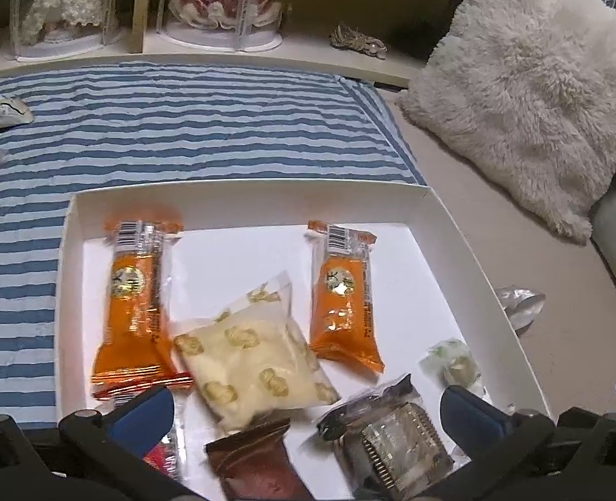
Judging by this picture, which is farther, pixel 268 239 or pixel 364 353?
pixel 268 239

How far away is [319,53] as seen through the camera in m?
0.607

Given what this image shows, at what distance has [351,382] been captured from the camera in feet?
0.926

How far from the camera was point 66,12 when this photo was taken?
0.407 meters

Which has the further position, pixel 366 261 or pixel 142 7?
pixel 142 7

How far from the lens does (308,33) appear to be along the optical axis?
672mm

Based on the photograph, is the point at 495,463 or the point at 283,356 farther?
the point at 283,356

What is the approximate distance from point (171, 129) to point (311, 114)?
169 millimetres

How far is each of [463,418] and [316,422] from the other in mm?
157

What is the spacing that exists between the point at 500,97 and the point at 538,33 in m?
0.114

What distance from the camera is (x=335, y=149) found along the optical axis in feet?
1.477

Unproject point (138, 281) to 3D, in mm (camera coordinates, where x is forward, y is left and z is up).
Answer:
(253, 113, -19)

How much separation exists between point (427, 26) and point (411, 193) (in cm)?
67.0

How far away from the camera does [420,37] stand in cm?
83.5

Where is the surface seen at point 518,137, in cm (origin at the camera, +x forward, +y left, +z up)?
(49.2, -28.9, 16.3)

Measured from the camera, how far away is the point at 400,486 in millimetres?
210

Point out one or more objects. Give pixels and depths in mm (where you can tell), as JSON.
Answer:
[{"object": "clear-wrapped biscuit pack", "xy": [390, 433]}, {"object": "white shallow box", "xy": [465, 246], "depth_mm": 345}, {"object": "blanket", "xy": [200, 127], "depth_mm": 412}, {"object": "fluffy pillow", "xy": [541, 89], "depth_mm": 449}, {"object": "brown packet", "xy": [262, 466], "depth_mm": 212}, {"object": "pale yellow packet", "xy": [254, 368], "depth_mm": 240}]

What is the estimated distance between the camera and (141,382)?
226 millimetres
